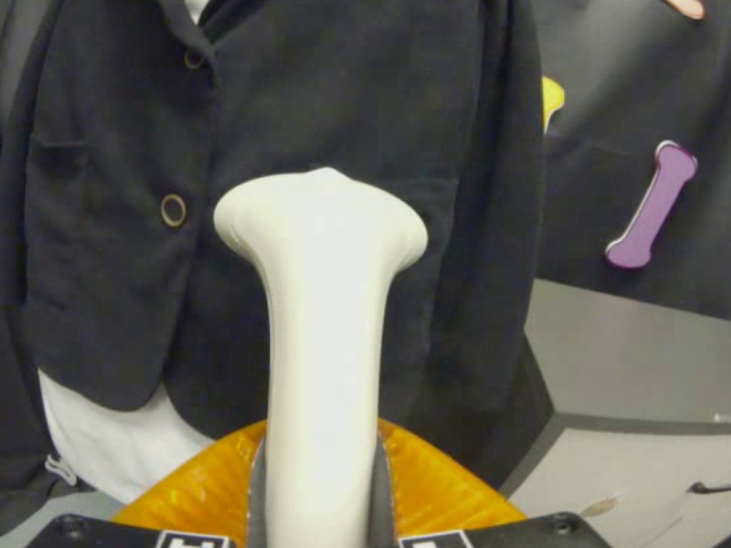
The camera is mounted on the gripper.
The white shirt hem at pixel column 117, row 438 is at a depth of 0.309 m.
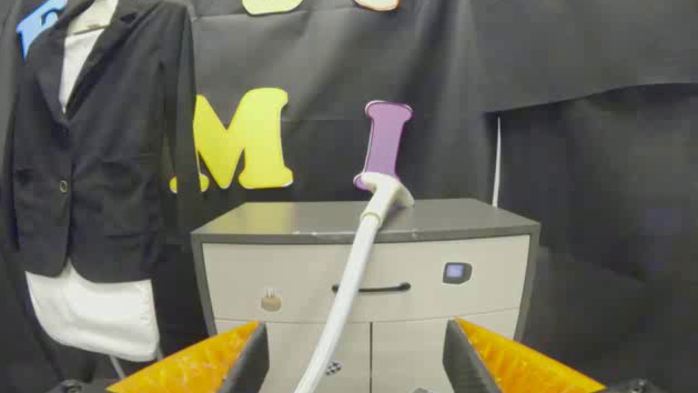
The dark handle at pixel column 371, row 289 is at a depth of 0.526 m.
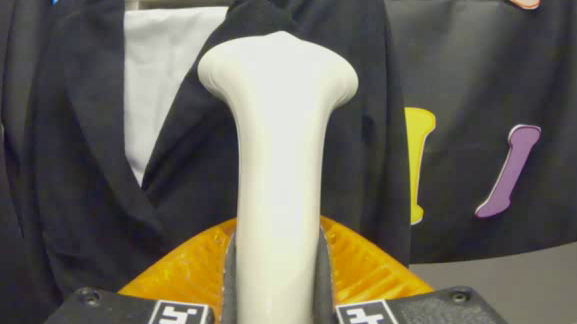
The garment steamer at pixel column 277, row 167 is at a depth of 0.127 m.
